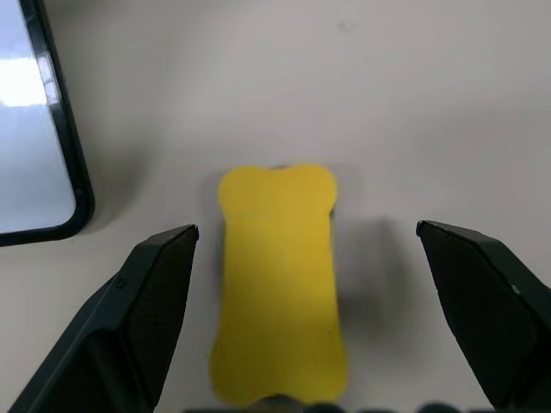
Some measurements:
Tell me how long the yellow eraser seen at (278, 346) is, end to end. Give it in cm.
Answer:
6.7cm
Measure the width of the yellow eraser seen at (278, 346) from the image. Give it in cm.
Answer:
3.3cm
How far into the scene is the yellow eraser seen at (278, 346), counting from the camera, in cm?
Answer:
9.5cm
